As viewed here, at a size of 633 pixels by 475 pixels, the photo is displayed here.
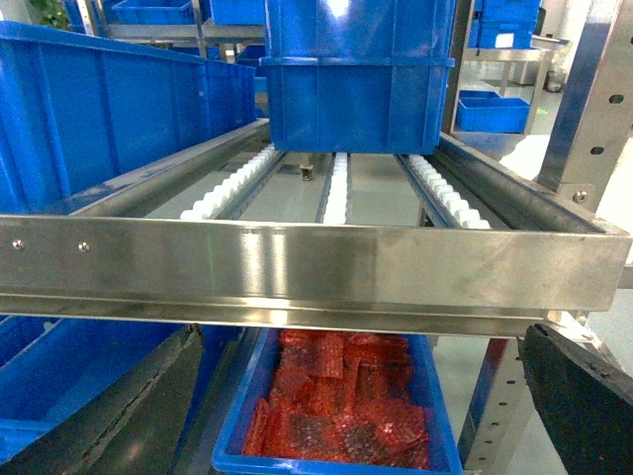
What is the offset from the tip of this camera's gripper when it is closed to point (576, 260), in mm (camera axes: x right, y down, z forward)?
(189, -11, 208)

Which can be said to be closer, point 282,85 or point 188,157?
point 188,157

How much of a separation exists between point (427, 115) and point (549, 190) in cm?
36.1

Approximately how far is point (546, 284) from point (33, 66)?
18.99 inches

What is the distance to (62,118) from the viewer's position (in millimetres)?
397

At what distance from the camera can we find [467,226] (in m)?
0.402

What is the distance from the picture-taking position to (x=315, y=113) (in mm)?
757

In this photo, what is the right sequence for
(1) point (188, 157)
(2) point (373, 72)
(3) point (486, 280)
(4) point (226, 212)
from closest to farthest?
(3) point (486, 280)
(4) point (226, 212)
(1) point (188, 157)
(2) point (373, 72)

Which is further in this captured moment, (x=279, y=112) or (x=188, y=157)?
(x=279, y=112)

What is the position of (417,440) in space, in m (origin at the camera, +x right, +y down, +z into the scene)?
(0.161, 0.332, 0.674)

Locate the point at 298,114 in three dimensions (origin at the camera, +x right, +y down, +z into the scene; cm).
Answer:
(-4.8, -25.2, 76.1)

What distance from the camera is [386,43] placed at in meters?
0.695

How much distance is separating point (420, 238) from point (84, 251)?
0.282 m

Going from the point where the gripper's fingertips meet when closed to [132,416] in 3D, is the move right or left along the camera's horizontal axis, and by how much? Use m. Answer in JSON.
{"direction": "left", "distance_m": 0.042}

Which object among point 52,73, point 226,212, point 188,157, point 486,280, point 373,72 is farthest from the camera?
point 373,72

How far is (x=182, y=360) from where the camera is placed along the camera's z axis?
0.086 meters

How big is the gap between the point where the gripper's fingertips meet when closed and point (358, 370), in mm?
799

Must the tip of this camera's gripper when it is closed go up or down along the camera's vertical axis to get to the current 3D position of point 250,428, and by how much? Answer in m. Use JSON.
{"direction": "down", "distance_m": 0.290}

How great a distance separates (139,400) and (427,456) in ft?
2.285

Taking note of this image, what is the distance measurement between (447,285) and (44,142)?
396 millimetres

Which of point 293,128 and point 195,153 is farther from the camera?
point 293,128

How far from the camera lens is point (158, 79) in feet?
1.962

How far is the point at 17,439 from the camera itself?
613 millimetres

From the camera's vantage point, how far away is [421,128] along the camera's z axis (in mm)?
742

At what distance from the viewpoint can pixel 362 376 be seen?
0.843 m

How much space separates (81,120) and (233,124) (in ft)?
1.887

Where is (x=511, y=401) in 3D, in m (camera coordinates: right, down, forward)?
(0.284, 0.234, 0.596)
